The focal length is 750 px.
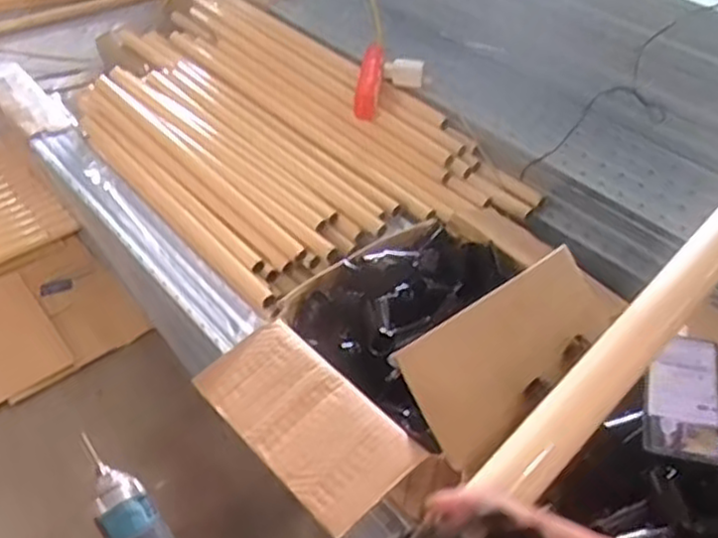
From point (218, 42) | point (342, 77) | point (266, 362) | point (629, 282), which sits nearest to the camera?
point (266, 362)

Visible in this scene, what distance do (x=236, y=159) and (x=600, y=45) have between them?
2.082 ft

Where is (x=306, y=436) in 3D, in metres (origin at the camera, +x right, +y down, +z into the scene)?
(-0.058, 0.184, 0.822)

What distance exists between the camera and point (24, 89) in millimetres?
1436

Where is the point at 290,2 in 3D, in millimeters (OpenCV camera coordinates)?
(-144, -560, 1572)

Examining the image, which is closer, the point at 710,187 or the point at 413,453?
the point at 413,453

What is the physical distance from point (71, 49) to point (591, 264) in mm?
1266

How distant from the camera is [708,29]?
112.2 centimetres

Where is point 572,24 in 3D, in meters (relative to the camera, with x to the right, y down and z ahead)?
(0.355, -0.409, 1.275)

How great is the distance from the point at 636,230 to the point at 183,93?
0.838 metres

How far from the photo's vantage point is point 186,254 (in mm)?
1177

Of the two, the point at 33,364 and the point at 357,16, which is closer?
the point at 33,364

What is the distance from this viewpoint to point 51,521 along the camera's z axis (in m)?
0.981

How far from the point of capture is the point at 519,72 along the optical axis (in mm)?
1389

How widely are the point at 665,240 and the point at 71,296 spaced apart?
0.981 metres

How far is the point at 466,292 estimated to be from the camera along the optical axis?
98.2 cm

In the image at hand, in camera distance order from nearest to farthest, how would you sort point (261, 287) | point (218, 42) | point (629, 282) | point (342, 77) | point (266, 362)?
point (266, 362) < point (261, 287) < point (629, 282) < point (342, 77) < point (218, 42)

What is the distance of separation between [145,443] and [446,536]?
831 millimetres

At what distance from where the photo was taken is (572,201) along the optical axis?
4.120 feet

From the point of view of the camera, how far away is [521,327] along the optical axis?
854 mm

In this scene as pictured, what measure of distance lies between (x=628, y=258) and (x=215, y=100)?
0.791 m

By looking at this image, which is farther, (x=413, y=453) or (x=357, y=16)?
(x=357, y=16)

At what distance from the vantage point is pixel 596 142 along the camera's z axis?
127.1 centimetres
